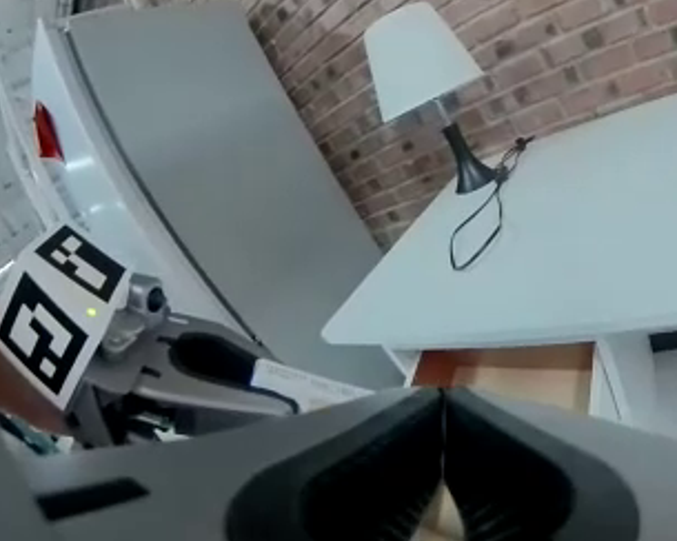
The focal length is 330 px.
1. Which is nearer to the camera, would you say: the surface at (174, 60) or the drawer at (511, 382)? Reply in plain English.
The drawer at (511, 382) is closer to the camera.
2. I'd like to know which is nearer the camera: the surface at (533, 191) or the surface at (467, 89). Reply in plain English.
The surface at (533, 191) is nearer the lens.
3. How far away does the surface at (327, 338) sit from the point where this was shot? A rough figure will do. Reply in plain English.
It's about 19 inches away.
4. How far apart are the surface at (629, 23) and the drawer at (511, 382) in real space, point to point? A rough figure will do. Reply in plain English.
Straight line: 29 inches.
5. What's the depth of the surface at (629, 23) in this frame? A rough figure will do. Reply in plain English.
It's roughly 15 inches from the lens.
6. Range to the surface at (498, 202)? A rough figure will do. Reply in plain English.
Its depth is about 19 inches.
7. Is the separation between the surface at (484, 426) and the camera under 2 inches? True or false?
False
